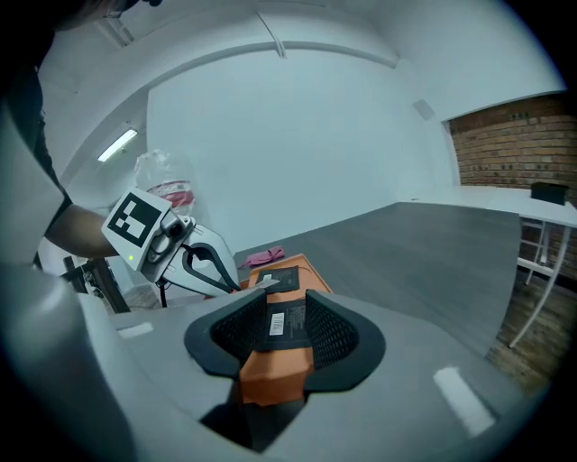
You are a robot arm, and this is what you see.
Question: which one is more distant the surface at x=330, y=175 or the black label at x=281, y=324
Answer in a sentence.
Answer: Between the surface at x=330, y=175 and the black label at x=281, y=324, the more distant from the lens is the surface at x=330, y=175.

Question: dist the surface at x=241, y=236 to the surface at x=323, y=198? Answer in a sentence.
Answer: From the surface at x=241, y=236 to the surface at x=323, y=198 it is 0.492 m.

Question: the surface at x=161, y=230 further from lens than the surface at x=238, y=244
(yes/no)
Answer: No

